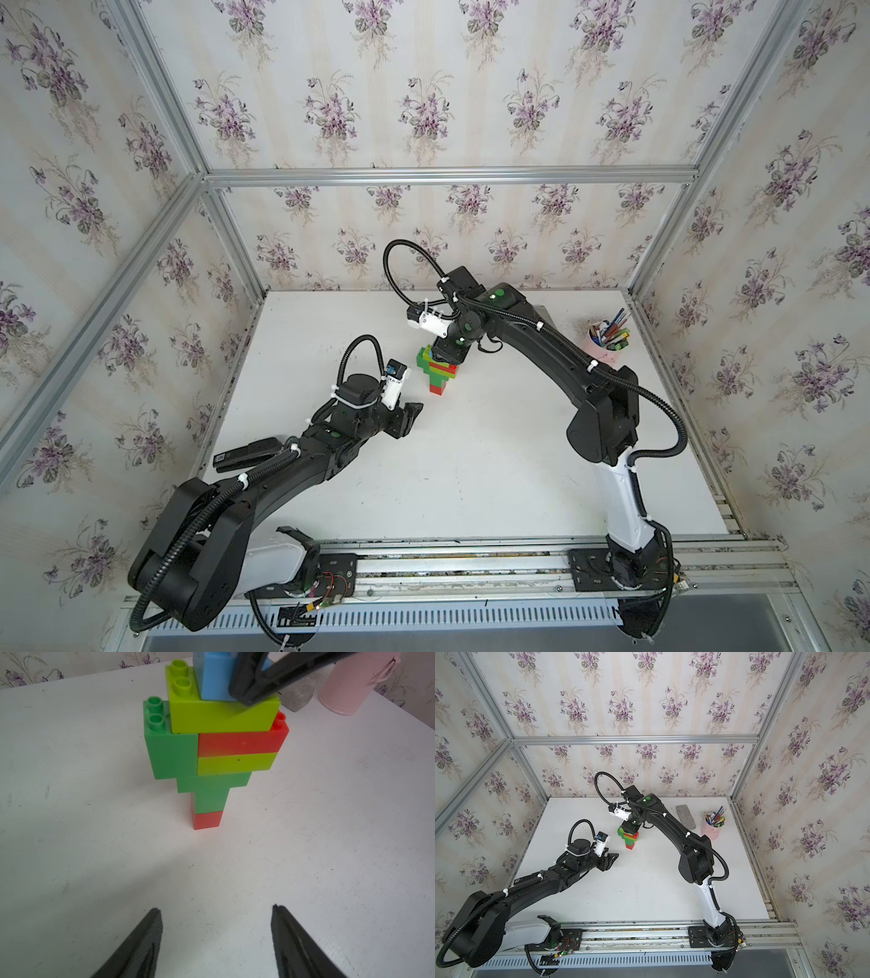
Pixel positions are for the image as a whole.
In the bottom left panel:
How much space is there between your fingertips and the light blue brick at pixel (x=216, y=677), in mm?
106
